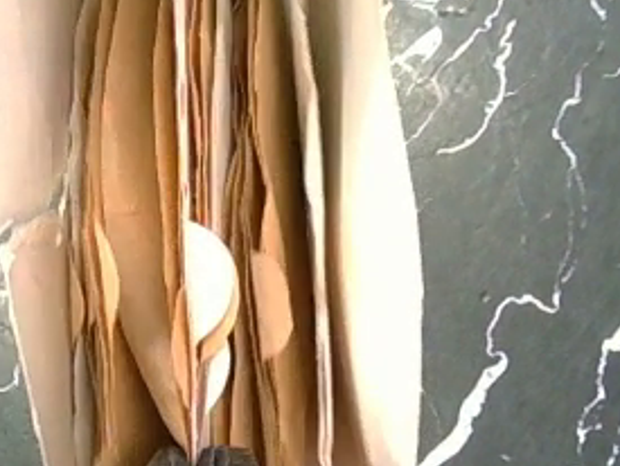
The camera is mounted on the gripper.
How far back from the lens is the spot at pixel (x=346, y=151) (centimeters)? 14.4
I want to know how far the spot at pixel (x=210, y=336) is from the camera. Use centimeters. 13.6
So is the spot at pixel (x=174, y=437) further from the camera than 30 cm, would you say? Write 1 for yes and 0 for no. 0
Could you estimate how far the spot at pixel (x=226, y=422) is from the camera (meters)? 0.142
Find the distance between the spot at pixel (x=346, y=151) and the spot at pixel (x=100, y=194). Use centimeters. 3.9
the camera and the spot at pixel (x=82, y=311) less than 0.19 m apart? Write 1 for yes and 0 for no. 1
